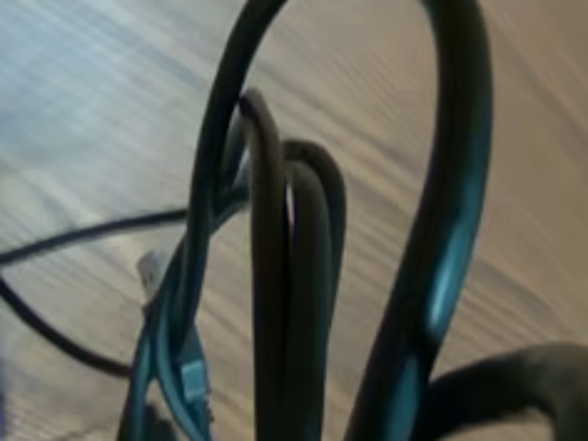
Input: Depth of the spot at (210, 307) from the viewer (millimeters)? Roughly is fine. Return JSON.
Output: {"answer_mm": 394}
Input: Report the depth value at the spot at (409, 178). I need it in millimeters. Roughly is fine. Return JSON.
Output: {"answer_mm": 442}
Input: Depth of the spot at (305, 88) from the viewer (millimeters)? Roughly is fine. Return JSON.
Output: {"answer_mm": 395}
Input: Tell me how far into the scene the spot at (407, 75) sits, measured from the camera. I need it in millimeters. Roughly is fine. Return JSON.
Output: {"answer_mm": 427}
